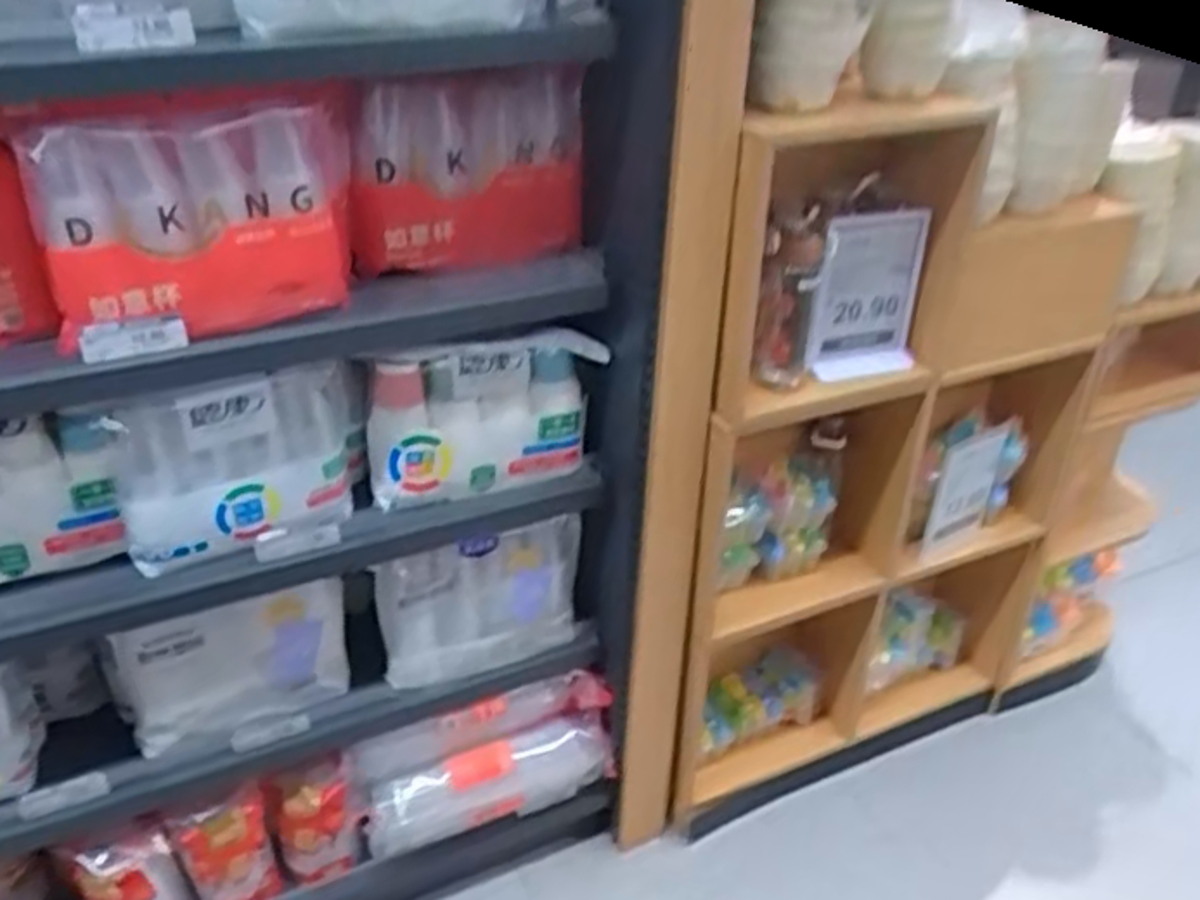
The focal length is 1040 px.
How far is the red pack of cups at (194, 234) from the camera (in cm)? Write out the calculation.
Edge pixels: (0, 130), (346, 130)
Actual size ≈ 38.0 cm
Apparent size = 346 - 0 = 346 px
Depth = focal length × actual size / apparent size = 1040 × 38.0 / 346 = 114.2 cm
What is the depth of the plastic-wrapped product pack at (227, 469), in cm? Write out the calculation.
Edge pixels: (118, 494), (350, 445)
Actual size ≈ 29.0 cm
Apparent size = √((350 - 118)² + (494 - 445)²) = 237 px
Depth = focal length × actual size / apparent size = 1040 × 29.0 / 237 = 127.3 cm
